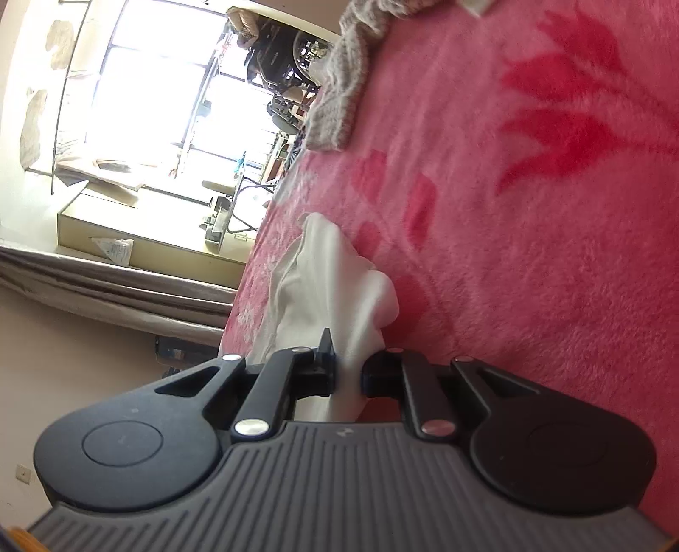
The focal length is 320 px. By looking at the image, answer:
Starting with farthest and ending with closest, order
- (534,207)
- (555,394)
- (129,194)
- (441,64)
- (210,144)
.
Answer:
1. (210,144)
2. (129,194)
3. (441,64)
4. (534,207)
5. (555,394)

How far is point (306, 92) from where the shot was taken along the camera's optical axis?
1845 millimetres

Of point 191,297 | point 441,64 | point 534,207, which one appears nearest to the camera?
point 534,207

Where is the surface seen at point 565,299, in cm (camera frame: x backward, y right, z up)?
(-11.3, 9.5, -1.4)

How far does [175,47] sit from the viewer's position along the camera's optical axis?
2.349m

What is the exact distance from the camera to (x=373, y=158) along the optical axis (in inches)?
12.08

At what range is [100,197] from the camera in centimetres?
203.3

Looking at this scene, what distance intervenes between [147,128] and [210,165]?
89.2 cm

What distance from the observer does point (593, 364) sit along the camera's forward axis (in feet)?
0.301

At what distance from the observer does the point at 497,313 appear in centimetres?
14.6

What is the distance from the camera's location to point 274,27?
1.376 m

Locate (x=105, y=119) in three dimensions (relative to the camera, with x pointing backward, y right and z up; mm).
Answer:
(-2452, -2605, 1595)

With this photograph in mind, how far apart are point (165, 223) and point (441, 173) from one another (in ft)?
8.472

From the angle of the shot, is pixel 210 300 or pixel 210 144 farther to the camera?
pixel 210 144

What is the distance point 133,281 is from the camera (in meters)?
1.623

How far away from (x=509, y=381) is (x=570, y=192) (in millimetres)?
102

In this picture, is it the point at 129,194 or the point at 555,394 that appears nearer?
the point at 555,394

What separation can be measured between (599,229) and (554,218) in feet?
0.085

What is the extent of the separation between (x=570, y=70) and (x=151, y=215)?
2.761 meters

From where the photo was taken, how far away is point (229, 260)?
219.7 cm

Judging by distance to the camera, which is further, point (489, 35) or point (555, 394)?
point (489, 35)

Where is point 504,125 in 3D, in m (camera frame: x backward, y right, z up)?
(-0.165, 0.098, 0.087)

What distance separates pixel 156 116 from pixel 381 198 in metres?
3.546
